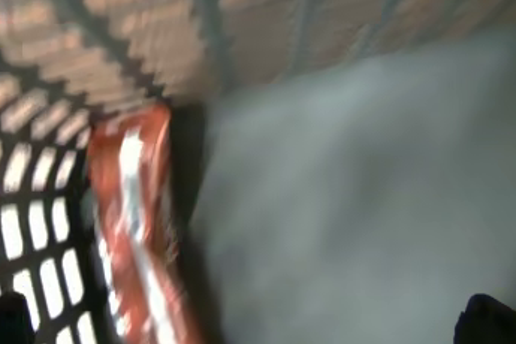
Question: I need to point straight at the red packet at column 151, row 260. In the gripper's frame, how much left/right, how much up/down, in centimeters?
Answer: Left 4.6cm; down 9.1cm

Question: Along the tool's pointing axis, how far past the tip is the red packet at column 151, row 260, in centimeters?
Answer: 13.1cm

